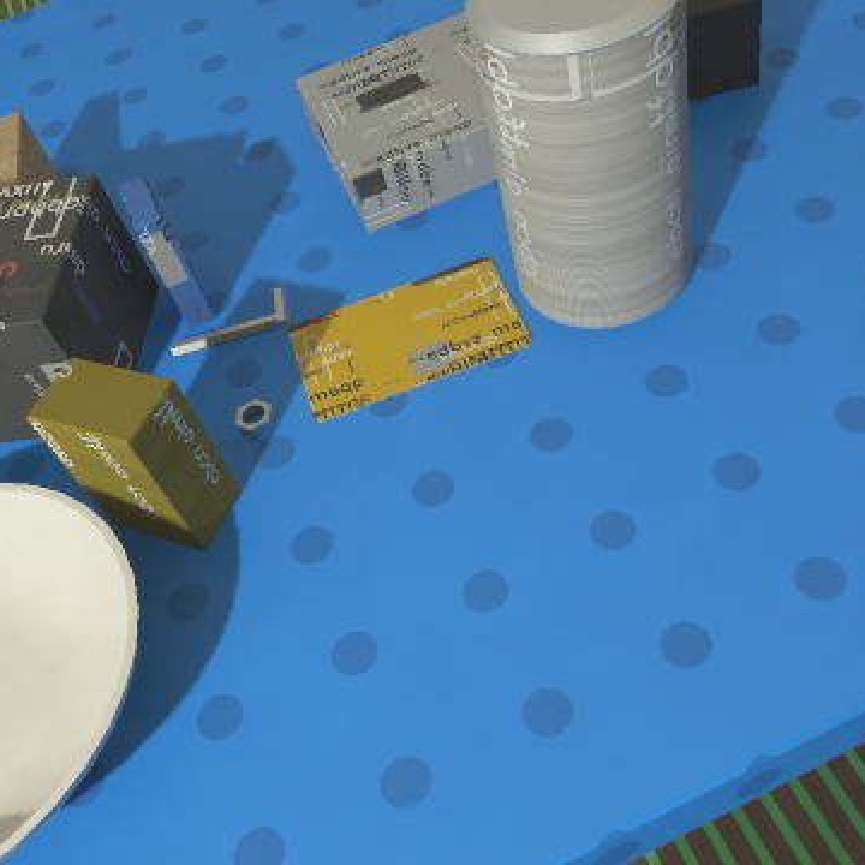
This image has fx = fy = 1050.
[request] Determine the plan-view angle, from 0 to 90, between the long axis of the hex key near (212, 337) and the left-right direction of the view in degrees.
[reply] 11
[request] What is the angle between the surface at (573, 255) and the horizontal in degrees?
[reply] 90
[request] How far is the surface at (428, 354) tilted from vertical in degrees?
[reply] 90
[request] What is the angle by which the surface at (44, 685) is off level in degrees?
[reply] 0
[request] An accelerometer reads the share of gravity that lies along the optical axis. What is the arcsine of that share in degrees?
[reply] 50
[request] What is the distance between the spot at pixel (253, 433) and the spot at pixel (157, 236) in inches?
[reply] 3
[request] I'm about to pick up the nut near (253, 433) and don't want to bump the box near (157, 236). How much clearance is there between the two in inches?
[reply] 2
